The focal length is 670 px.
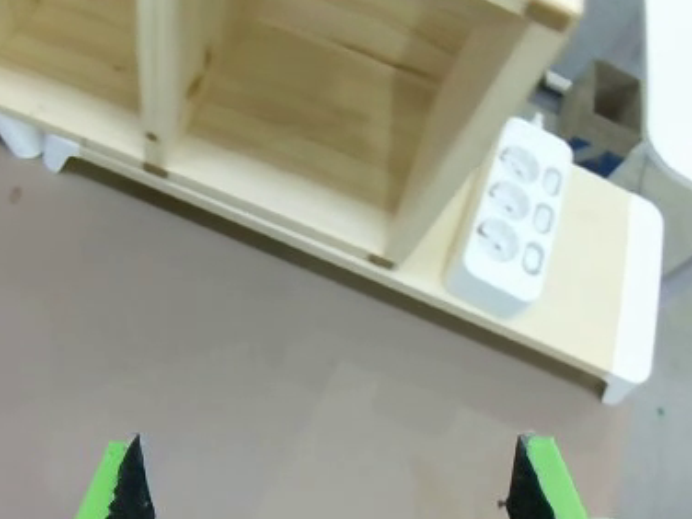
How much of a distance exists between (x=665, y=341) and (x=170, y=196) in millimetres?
1575

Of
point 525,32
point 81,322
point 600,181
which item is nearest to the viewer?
point 525,32

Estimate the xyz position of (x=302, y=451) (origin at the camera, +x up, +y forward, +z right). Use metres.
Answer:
(-0.148, 0.499, -0.033)

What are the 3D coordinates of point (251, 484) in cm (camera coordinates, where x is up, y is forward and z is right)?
(-16.9, 47.8, -7.0)

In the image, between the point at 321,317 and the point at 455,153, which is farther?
the point at 321,317

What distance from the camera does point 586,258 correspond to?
0.58 meters

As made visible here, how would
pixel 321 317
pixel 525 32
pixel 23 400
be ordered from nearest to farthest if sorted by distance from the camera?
pixel 525 32
pixel 23 400
pixel 321 317

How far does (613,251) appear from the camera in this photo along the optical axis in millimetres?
593

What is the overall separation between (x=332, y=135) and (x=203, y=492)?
0.30 m

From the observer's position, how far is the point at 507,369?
0.57 meters

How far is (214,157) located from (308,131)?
8.2 centimetres

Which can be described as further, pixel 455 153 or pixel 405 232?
pixel 405 232

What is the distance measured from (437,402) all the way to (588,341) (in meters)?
0.14

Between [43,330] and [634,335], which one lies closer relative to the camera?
[43,330]

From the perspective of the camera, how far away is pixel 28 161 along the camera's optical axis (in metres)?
0.54

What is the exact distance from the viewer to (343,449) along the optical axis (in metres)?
0.51

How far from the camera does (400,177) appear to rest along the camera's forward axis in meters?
0.54

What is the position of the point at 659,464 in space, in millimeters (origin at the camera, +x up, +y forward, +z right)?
(-528, 1553, 821)

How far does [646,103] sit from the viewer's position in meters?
0.81

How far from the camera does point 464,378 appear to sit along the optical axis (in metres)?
0.56

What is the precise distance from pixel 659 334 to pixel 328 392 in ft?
4.89

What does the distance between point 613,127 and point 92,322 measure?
1606 millimetres

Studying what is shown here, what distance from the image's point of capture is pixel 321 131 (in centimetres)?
54.3
